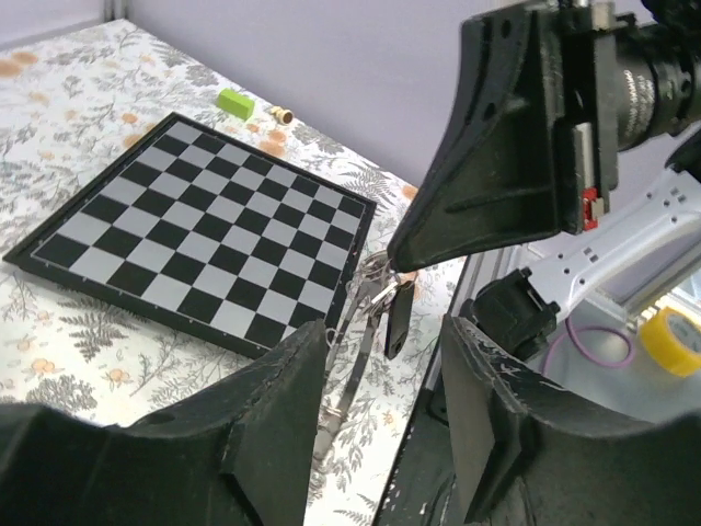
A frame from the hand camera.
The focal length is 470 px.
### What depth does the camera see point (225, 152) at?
About 668 millimeters.

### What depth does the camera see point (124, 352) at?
About 460 millimeters.

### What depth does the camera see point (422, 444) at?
About 494 millimeters.

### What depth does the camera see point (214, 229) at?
About 568 millimeters.

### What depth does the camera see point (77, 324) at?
About 463 millimeters.

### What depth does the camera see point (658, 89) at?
About 203 millimeters.

